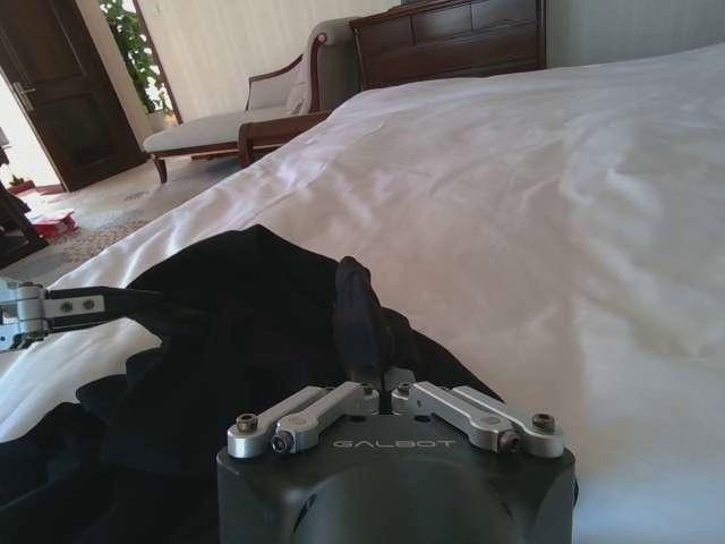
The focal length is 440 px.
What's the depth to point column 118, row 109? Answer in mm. Around 4538mm.
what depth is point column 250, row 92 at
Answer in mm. Around 3722mm.
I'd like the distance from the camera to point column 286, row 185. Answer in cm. Around 76.7cm.
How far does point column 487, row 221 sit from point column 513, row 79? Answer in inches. Around 33.1in.
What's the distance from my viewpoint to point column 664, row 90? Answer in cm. Around 76.4cm.
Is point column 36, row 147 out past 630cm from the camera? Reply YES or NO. NO.
